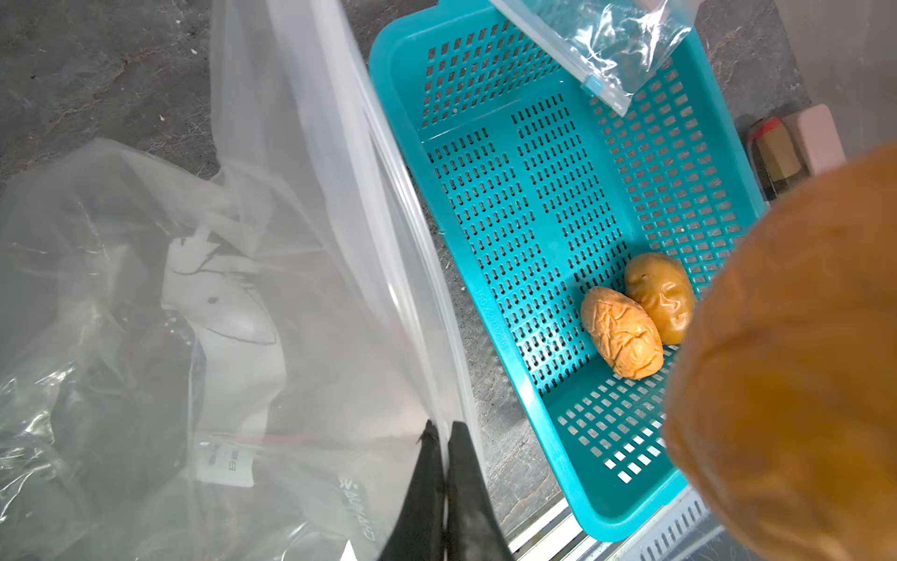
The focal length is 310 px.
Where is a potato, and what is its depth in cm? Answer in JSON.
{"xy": [618, 324], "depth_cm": 28.5}
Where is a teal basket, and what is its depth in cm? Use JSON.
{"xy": [558, 188], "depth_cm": 33.2}
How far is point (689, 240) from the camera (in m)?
0.31
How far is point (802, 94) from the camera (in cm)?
45.2
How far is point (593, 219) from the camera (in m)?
0.34
